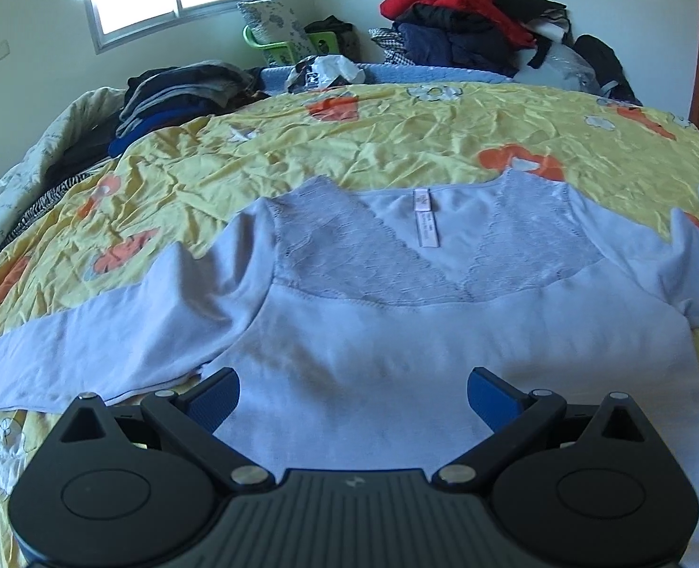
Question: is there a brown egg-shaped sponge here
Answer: No.

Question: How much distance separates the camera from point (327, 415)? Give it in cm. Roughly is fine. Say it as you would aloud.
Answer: Seventeen centimetres.

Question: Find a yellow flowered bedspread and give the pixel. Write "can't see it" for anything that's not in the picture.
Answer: (405, 127)

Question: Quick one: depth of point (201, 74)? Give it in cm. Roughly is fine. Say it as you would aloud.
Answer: Fifty-five centimetres.

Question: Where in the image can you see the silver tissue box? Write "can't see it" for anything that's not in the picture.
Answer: can't see it

